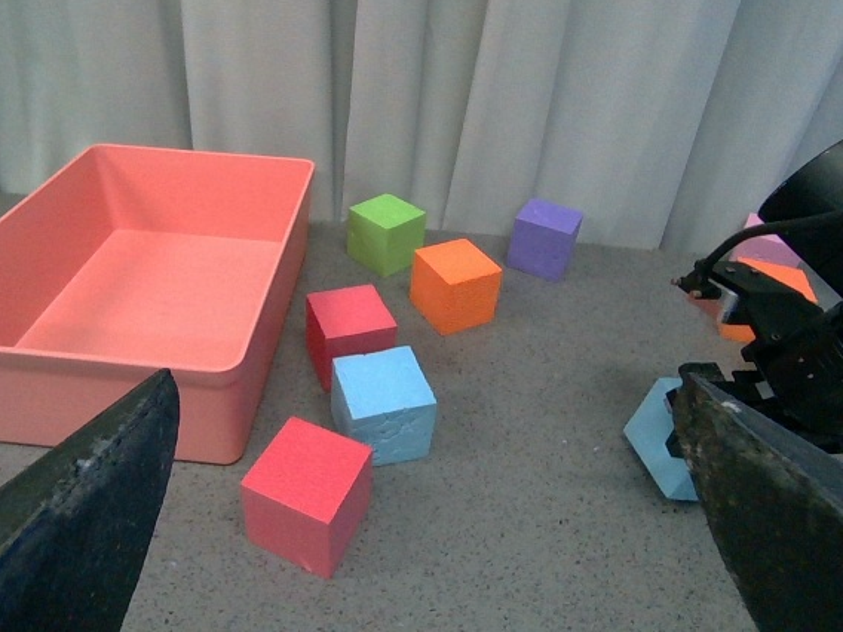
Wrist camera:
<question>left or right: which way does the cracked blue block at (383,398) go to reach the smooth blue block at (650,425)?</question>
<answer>Right.</answer>
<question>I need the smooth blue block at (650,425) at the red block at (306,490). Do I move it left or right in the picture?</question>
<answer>Left.</answer>
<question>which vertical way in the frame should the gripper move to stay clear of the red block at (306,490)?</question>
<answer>Up.</answer>
